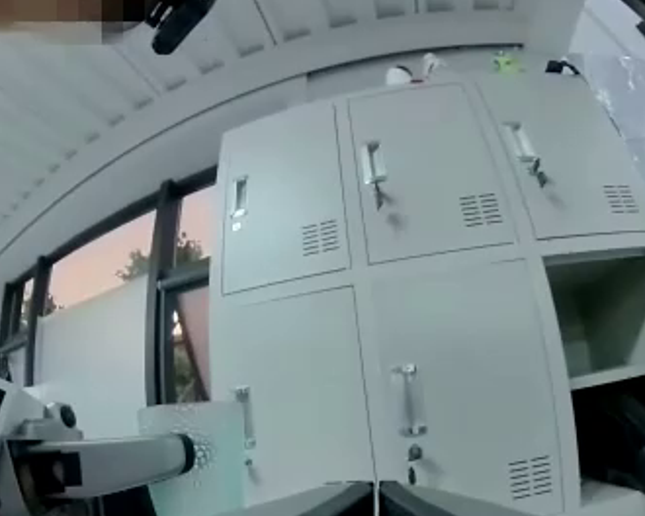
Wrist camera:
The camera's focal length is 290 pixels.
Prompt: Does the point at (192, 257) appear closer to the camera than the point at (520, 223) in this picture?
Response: nope

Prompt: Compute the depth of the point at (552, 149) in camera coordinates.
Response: 48.2 cm

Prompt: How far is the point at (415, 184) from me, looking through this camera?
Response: 53.2 cm

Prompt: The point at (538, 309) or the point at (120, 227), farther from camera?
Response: the point at (120, 227)

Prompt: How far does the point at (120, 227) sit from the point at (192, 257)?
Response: 84.4 cm

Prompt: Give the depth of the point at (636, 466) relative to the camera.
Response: 22.4 cm

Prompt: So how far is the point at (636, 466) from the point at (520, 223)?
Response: 45.7 cm

